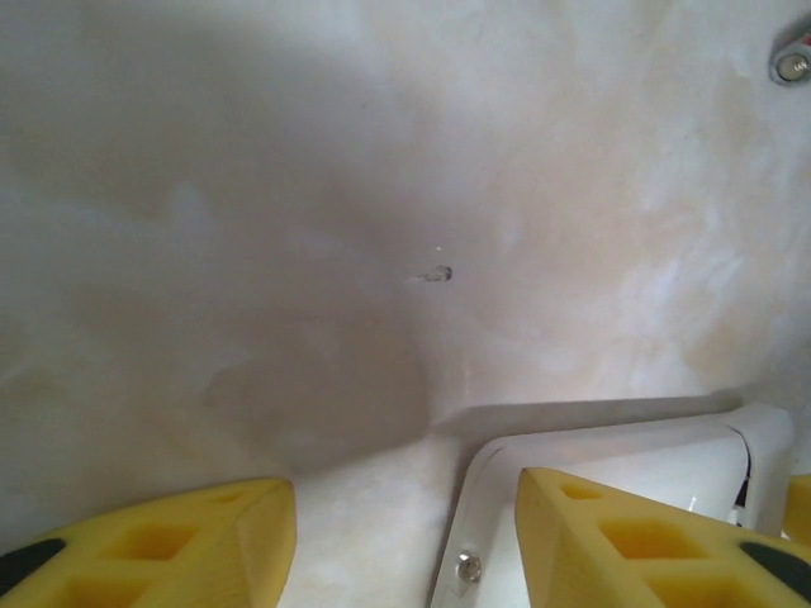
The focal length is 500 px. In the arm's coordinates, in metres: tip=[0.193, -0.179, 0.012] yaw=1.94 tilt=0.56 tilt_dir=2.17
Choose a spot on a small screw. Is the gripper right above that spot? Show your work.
Small screw: at (469, 569)
Spot straight below the gripper: (389, 477)
Gap right in the picture ~ 0.013 m
Gap up in the picture ~ -0.020 m
Picture right, in the arm's axes = (cos(yaw), sin(yaw)) = (cos(1.94), sin(1.94)) = (-0.361, 0.933)
Picture up, in the arm's axes = (-sin(yaw), cos(yaw)) = (-0.933, -0.361)
Move = gap right * picture right + gap up * picture up = 0.013 * (-0.361, 0.933) + (-0.020) * (-0.933, -0.361) = (0.014, 0.019) m
Target = tip + move = (0.193, -0.179) + (0.014, 0.019) = (0.207, -0.160) m
Length of the move = sqrt(0.014**2 + 0.019**2) = 0.024 m
Lined up (within 0.02 m)? 0.024 >= 0.02, so no
